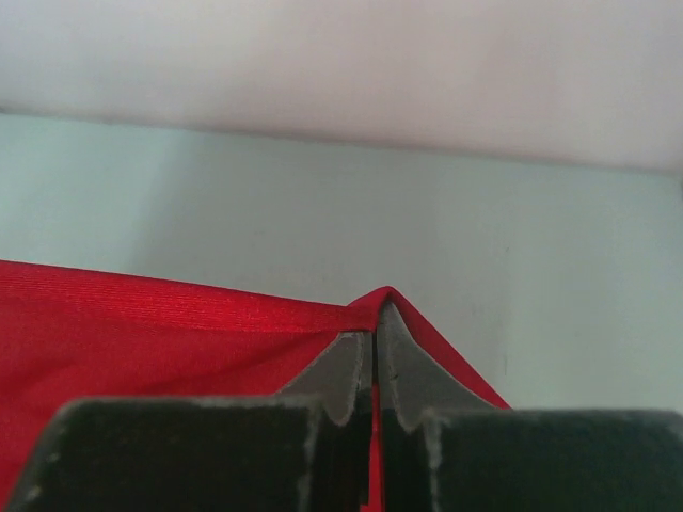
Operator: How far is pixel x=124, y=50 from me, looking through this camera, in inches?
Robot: About 26.8 inches.
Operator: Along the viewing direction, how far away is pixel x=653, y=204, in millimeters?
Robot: That's 585 millimeters.
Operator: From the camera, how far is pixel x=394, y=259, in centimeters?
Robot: It's about 58.2 centimeters away.
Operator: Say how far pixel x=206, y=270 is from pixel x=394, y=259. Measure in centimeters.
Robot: About 24.0 centimeters.
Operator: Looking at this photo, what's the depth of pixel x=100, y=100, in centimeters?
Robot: Depth: 78.7 centimeters.
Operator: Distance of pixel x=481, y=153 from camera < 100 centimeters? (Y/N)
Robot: Y.
